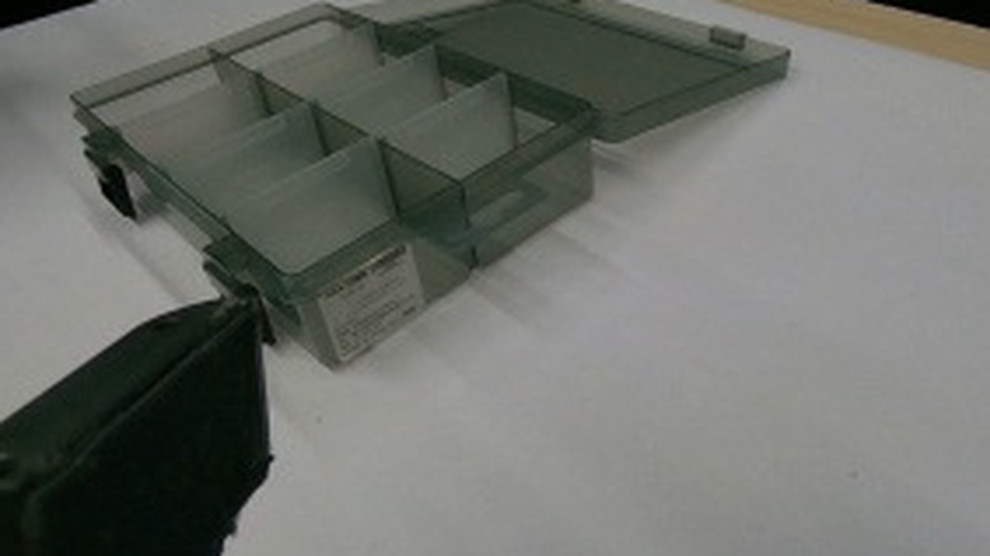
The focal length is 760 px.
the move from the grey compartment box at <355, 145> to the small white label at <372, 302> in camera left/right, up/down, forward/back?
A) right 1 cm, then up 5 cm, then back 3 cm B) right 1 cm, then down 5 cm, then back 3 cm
B
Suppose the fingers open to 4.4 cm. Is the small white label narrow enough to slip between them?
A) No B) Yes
B
